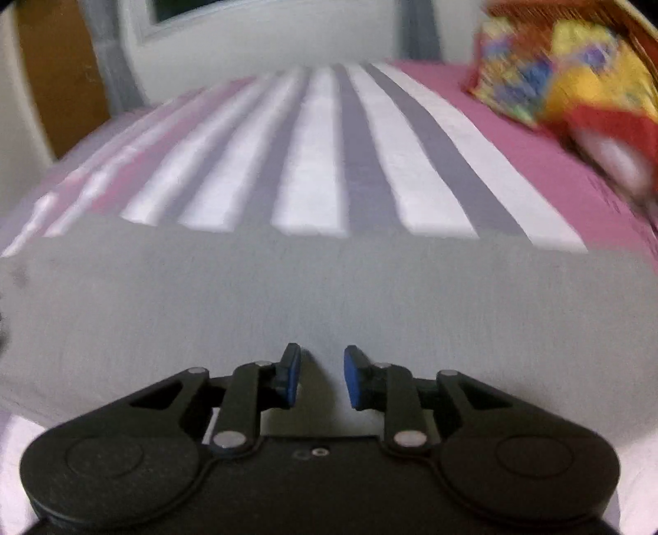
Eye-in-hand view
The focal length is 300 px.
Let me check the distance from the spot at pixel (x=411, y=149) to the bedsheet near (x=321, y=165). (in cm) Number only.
10.5
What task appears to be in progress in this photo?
The gripper appears to be positioned to handle or arrange the grey cloth in front of it, although the exact step is not clear.
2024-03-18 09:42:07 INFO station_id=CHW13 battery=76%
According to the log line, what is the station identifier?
The station identifier is CHW13.
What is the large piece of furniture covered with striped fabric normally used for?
It is a bed, which is normally used for sleeping or resting.
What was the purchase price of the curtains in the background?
The price of the curtains cannot be determined from the photo.
